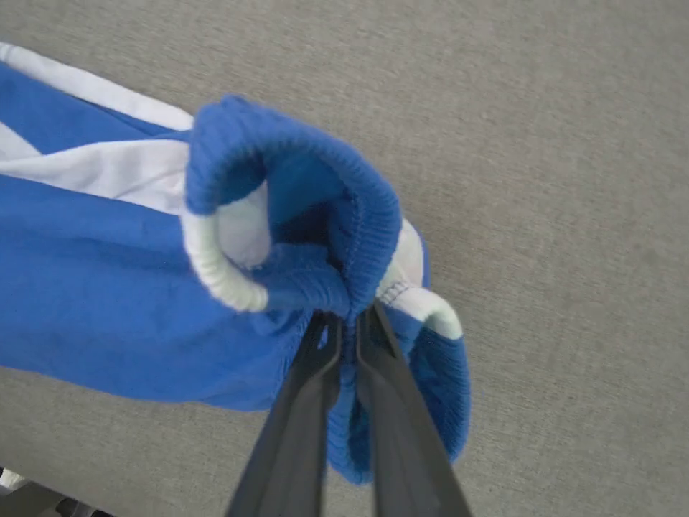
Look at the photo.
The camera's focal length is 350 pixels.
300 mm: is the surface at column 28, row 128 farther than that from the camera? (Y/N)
N.
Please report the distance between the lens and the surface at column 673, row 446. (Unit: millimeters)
184 mm.
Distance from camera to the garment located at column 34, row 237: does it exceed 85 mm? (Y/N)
Y.
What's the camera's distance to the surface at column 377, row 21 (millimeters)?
196 mm.
